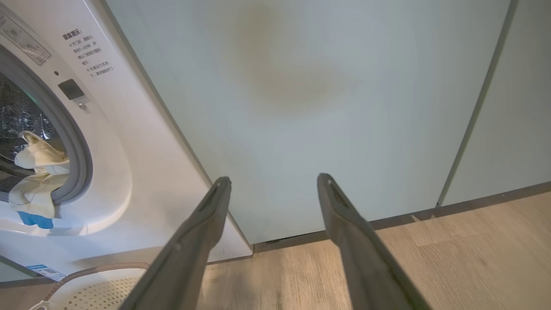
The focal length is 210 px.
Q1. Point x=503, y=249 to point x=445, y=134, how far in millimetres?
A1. 351

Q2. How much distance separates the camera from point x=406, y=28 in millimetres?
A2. 221

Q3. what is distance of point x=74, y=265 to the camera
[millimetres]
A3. 497

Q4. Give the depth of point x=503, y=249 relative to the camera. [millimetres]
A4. 430

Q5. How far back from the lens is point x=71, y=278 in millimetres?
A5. 439

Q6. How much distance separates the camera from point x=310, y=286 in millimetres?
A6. 466

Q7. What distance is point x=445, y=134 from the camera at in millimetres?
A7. 319

